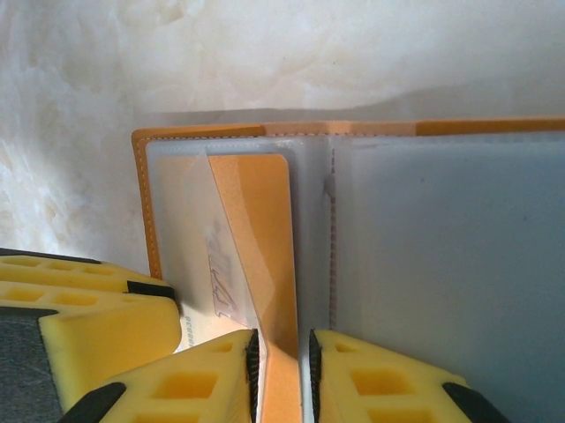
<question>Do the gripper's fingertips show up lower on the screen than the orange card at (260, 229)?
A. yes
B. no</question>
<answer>A</answer>
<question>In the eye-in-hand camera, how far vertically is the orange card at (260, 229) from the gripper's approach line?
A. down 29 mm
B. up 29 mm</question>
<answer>B</answer>
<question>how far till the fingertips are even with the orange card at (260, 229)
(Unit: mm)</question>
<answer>13 mm.</answer>
